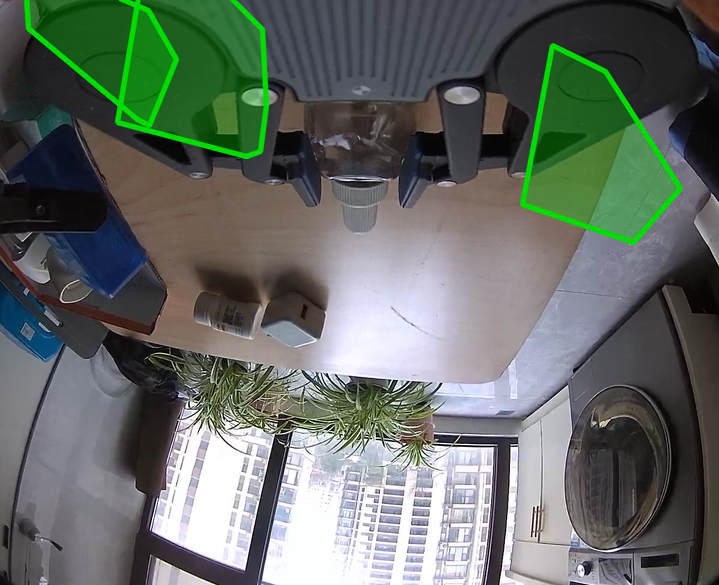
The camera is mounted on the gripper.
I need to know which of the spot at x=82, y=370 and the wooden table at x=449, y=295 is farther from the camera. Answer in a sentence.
The spot at x=82, y=370 is more distant.

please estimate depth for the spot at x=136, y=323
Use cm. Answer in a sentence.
The depth is 28.8 centimeters.

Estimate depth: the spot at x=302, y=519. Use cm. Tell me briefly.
Around 147.4 centimeters.

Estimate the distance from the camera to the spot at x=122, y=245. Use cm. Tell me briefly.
14.3 centimeters, roughly.

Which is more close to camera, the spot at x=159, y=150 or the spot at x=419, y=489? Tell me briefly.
the spot at x=159, y=150

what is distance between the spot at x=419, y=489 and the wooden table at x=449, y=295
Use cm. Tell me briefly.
Approximately 166.3 centimeters.

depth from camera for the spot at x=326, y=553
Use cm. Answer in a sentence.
It's 136.2 centimeters away.

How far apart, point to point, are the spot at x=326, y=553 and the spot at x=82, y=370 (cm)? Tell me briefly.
143.8 centimeters or so.

